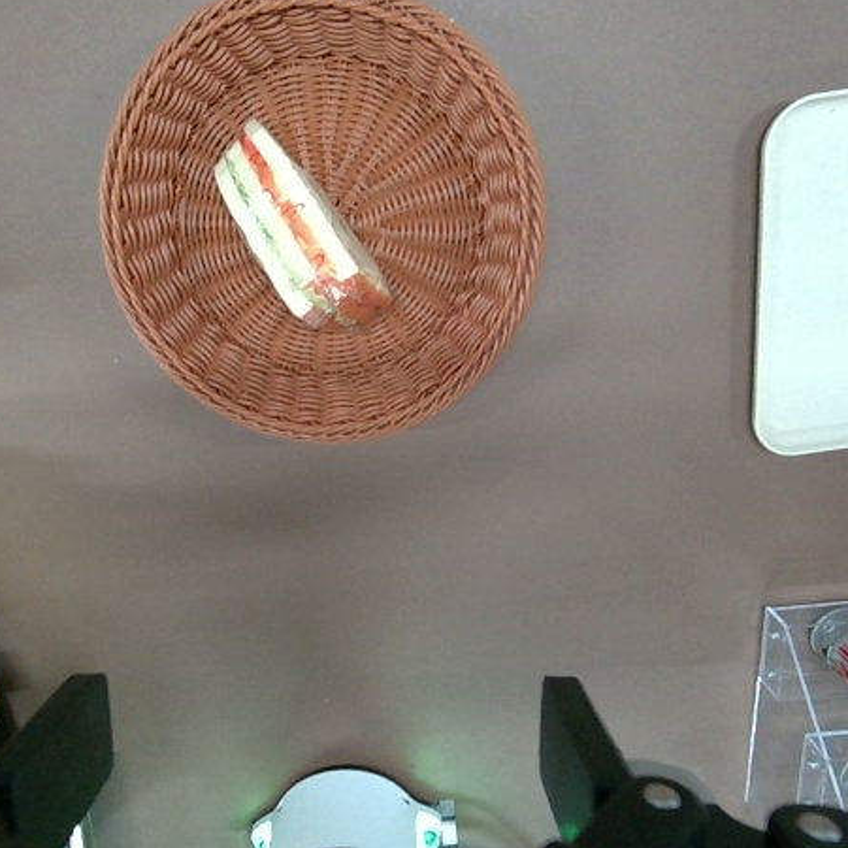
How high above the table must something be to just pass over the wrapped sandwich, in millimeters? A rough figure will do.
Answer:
about 129mm
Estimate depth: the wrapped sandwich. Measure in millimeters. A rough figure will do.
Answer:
about 426mm
